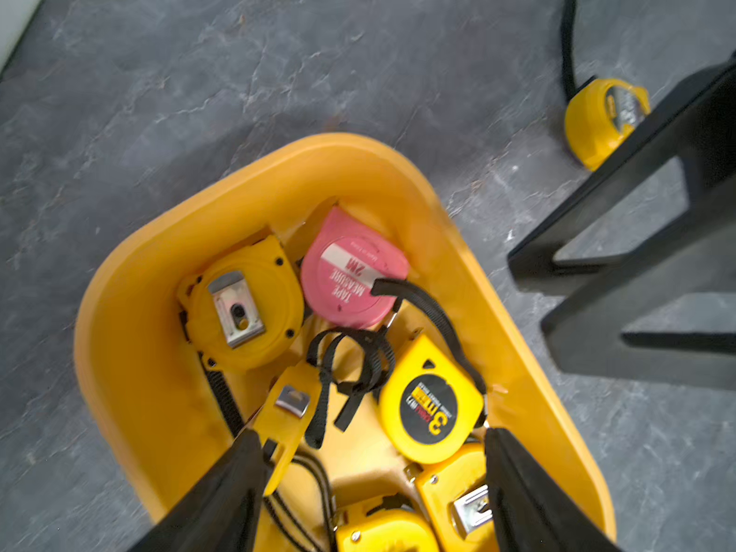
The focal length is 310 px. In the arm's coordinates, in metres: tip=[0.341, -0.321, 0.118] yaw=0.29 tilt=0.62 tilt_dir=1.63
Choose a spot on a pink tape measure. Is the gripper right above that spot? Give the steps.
Pink tape measure: at (348, 258)
Spot straight below the gripper: (346, 387)
Offset right in the picture: about 0.000 m
Offset up in the picture: about 0.070 m
Picture right, in the arm's axes = (cos(yaw), sin(yaw)) = (cos(0.29), sin(0.29)) = (0.958, 0.286)
Picture up, in the arm's axes = (-sin(yaw), cos(yaw)) = (-0.286, 0.958)
Move = offset right * picture right + offset up * picture up = 0.000 * (0.958, 0.286) + 0.070 * (-0.286, 0.958) = (-0.020, 0.067) m
New position = tip + move = (0.341, -0.321) + (-0.020, 0.067) = (0.321, -0.254) m
Distance to move = sqrt((-0.020)^2 + 0.067^2) = 0.070 m
Lined up (within 0.02 m)? 0.070 >= 0.02, so no
